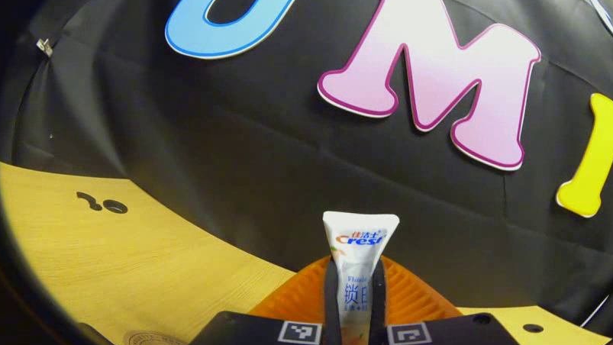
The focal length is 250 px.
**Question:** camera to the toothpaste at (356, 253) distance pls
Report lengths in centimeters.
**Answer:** 12.9 cm, roughly.

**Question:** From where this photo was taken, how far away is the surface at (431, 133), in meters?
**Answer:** 0.313 m.

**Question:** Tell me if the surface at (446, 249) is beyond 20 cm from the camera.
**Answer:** yes

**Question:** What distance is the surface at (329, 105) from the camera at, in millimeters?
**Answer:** The surface at (329, 105) sits about 341 mm away.

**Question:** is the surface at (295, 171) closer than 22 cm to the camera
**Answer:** no

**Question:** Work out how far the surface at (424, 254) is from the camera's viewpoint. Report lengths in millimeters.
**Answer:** The surface at (424, 254) sits about 356 mm away.

